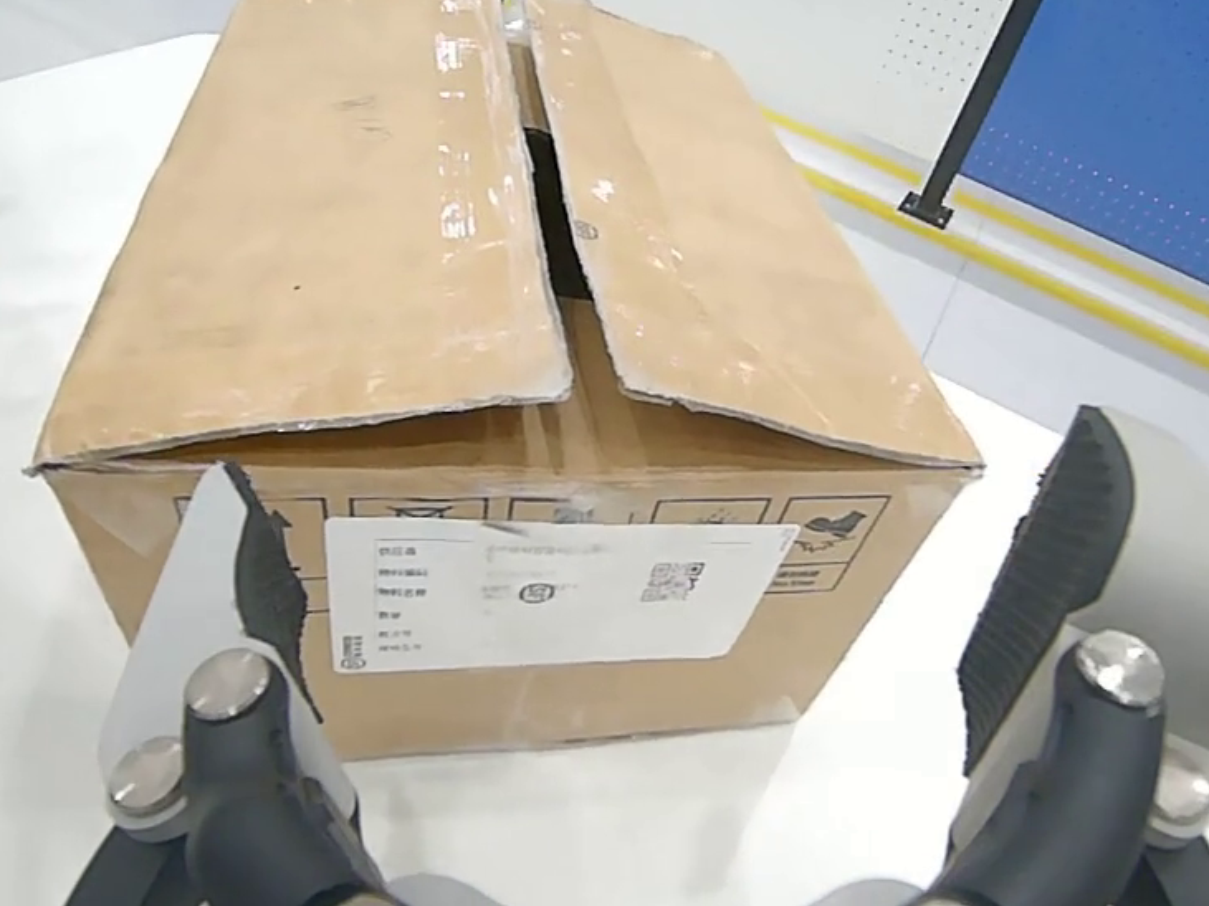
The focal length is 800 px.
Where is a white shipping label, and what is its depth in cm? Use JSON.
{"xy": [419, 596], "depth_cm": 23.7}
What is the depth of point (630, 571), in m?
0.25
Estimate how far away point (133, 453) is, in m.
0.18
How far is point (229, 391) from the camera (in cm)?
19.3
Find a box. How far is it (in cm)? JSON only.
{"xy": [374, 291], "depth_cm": 22.5}
